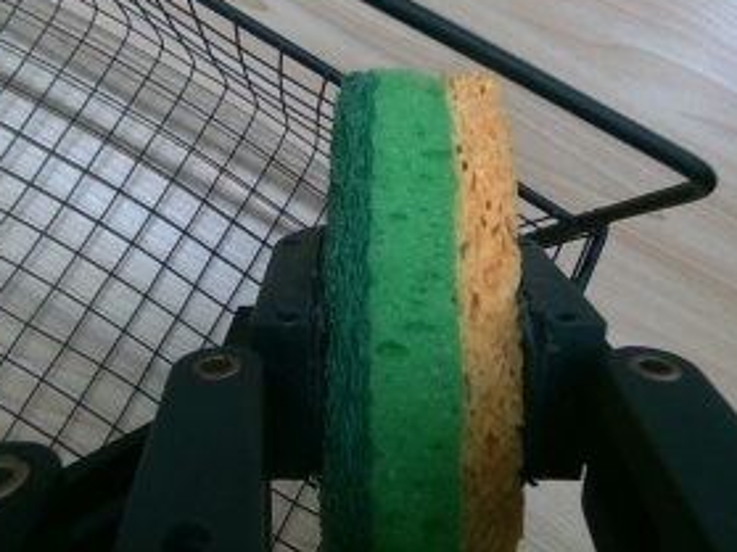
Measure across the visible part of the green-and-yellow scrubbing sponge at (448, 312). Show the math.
Actual size ≈ 2.5 cm
Edges: (328, 312), (516, 312)
Size in the image = 516 − 328 = 188 px
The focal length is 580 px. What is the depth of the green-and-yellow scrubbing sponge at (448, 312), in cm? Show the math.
Depth = focal length × actual size ÷ size in the image = 580 × 2.5 ÷ 188 = 7.7 cm
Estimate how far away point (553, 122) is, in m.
0.228
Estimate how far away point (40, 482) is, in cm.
5.6
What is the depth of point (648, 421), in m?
0.061
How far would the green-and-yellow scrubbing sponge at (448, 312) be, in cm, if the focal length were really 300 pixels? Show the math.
Depth = focal length × actual size ÷ size in the image = 300 × 2.5 ÷ 188 = 4.0 cm
